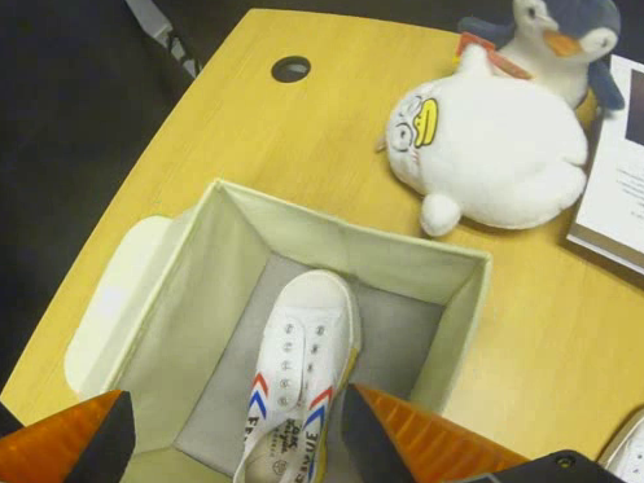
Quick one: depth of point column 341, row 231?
about 11.7 inches
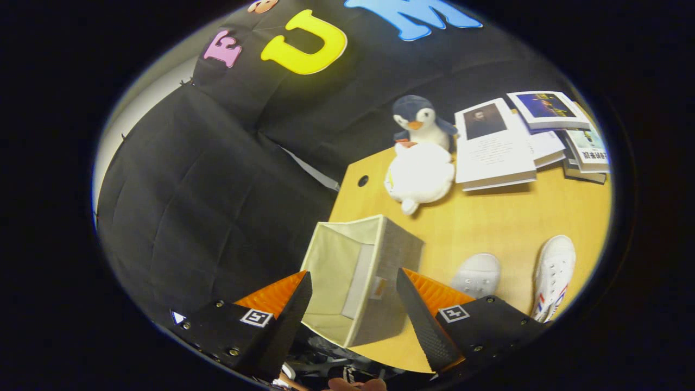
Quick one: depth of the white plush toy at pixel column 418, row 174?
about 14.0 inches
